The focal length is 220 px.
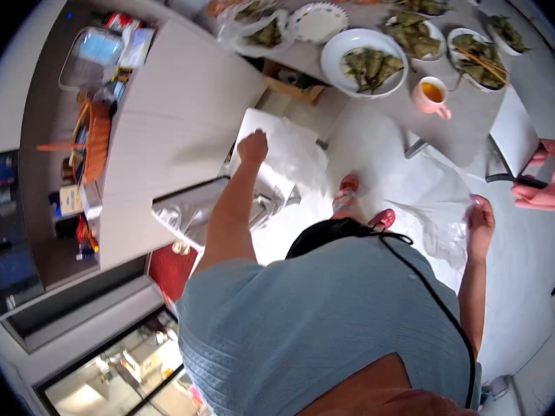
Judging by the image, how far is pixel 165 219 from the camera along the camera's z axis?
0.635m

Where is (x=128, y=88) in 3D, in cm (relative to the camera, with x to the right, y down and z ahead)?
(-55.7, -44.6, 55.9)

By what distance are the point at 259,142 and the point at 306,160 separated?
18.3 centimetres

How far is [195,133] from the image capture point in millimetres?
1079

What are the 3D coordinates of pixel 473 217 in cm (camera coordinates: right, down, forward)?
(39.4, 1.5, 29.7)

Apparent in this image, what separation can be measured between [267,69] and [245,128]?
449 millimetres

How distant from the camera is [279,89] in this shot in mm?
1172

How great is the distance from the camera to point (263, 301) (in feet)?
0.681

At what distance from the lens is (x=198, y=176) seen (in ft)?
3.963

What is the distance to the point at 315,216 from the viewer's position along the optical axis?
1.325 meters

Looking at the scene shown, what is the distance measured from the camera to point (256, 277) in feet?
0.786

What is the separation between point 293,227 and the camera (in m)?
1.326

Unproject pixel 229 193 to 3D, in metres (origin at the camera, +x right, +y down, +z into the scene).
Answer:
(-0.105, -0.031, 0.462)

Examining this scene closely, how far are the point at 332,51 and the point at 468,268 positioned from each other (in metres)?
0.683

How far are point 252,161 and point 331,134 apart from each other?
90.1cm

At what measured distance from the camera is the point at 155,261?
7.782 ft
